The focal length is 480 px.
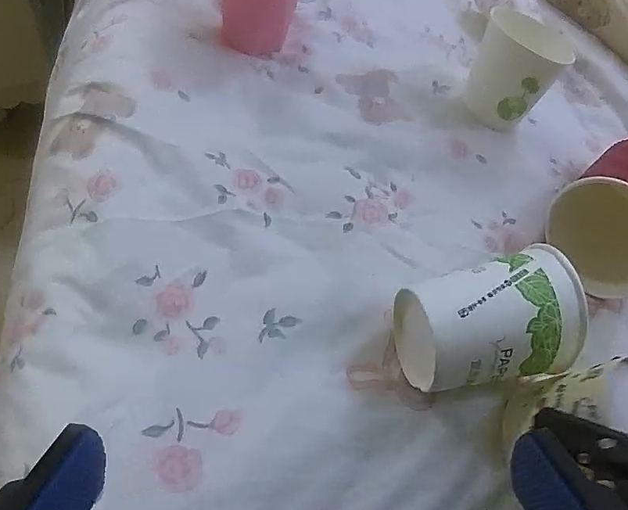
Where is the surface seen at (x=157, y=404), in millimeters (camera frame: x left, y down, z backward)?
(69, 65, -199)

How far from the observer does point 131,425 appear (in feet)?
0.619

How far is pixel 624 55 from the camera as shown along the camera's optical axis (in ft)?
1.448

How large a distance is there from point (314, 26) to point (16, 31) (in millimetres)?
554

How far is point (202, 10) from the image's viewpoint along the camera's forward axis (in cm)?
34.9

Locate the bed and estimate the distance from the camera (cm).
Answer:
(226, 277), 24.4 cm

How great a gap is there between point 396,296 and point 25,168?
0.850 m

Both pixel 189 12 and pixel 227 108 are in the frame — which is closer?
pixel 227 108

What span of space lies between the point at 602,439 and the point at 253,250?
7.59 inches

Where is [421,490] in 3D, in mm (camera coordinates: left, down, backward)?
(-51, 110, -205)

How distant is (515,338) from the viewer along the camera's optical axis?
201 mm

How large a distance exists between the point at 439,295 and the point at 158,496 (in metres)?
0.150

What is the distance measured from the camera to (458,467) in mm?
214

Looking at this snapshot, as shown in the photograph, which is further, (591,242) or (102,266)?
(591,242)

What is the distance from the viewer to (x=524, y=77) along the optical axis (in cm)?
30.0

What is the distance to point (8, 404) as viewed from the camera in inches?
7.33

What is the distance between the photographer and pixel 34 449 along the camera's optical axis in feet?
0.566

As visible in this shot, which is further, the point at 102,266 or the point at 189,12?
the point at 189,12
